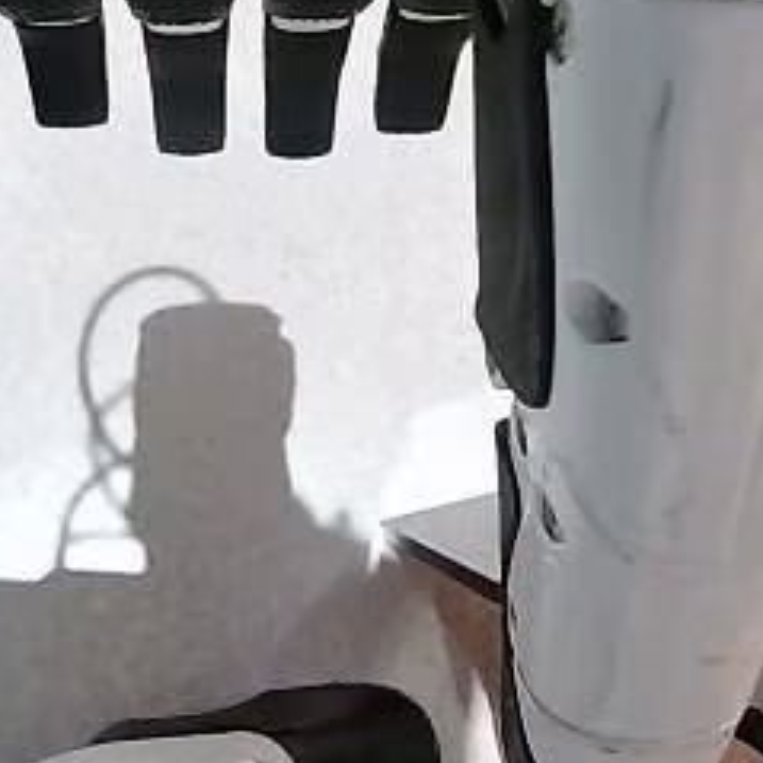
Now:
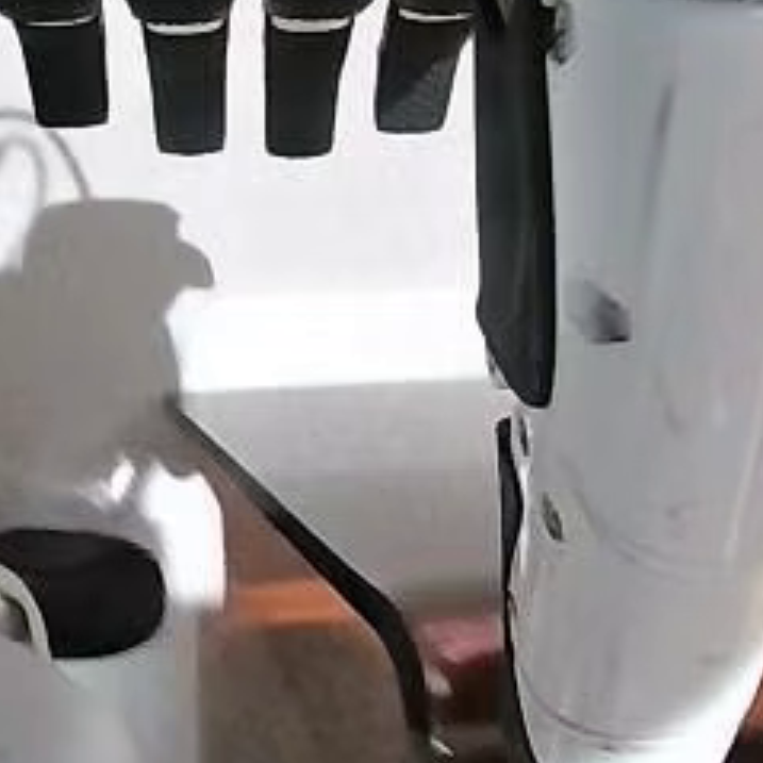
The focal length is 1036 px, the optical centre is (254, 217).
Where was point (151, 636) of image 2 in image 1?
out of view
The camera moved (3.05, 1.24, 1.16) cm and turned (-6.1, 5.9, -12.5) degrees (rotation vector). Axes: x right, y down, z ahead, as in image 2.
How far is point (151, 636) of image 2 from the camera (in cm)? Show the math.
Same point in image 1: out of view, so can't triangulate
Depth ≈ 56.4 cm
